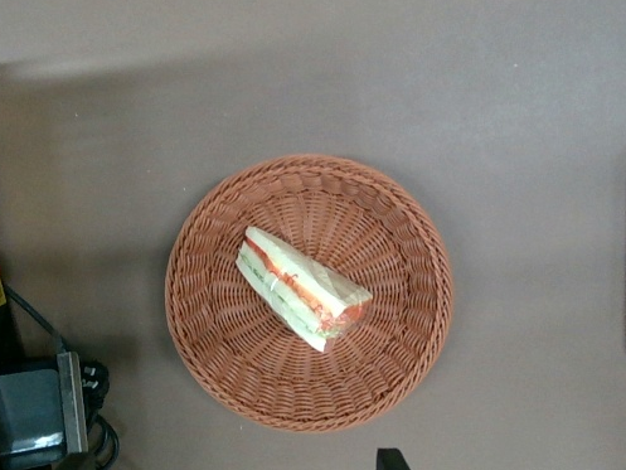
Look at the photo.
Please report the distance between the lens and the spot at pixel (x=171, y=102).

Around 52.0 centimetres.

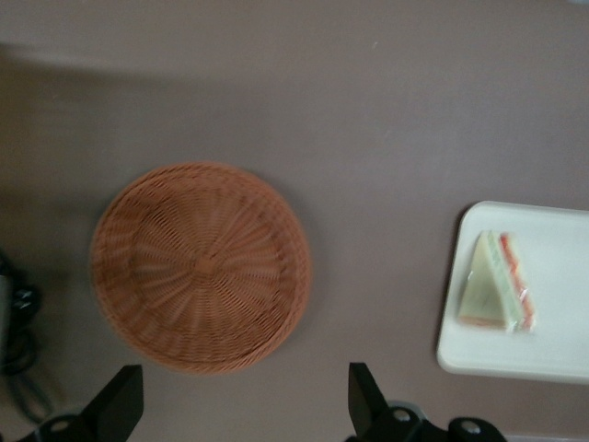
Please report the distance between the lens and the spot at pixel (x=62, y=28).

Around 47.5 centimetres.

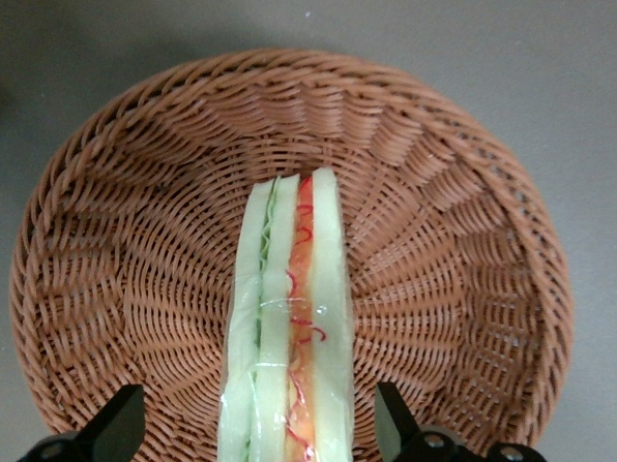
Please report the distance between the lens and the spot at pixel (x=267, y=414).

Around 15.2 centimetres.

